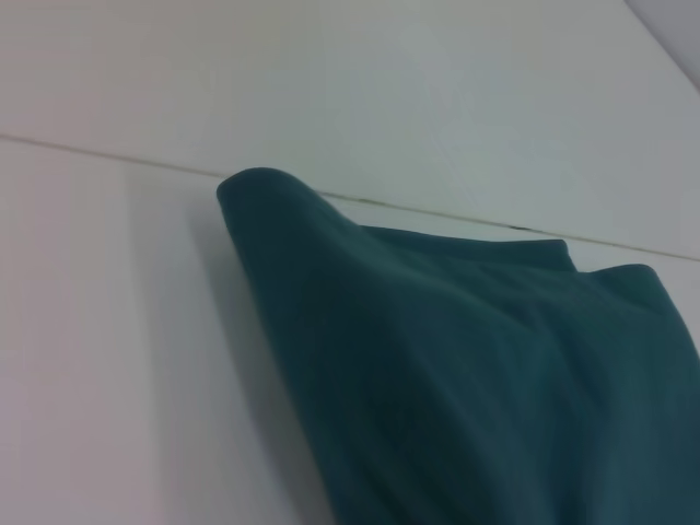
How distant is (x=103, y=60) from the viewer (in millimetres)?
319

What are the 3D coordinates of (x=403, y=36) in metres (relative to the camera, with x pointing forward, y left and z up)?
(0.497, -0.045, 0.171)

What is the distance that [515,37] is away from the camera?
61.2 cm

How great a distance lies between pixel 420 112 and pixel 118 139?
21.4 centimetres

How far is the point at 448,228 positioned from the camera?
366 millimetres

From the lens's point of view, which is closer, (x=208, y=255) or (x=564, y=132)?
(x=208, y=255)

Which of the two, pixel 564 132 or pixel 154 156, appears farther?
pixel 564 132

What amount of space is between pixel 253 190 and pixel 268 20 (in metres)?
0.186

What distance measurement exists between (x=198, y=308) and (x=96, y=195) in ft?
0.204

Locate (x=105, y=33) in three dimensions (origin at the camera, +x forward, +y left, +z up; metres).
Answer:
(0.333, 0.117, 0.116)

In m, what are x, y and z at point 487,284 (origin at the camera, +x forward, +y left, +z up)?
(0.335, -0.072, -0.009)

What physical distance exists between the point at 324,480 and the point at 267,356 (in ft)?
0.165

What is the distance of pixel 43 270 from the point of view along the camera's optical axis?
0.231m

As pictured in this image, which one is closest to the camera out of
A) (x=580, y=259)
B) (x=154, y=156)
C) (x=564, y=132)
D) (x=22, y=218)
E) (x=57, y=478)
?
(x=57, y=478)

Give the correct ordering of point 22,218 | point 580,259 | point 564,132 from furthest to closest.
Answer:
point 564,132 > point 580,259 > point 22,218

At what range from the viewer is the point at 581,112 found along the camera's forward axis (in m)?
0.575

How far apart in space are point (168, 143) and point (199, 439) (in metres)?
0.144

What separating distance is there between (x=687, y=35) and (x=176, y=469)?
34.78 inches

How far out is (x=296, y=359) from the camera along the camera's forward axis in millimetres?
251

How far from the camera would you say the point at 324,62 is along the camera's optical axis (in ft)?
1.370

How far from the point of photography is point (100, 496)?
0.193 m

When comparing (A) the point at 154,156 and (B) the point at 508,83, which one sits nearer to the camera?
(A) the point at 154,156

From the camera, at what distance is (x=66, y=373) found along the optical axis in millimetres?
211
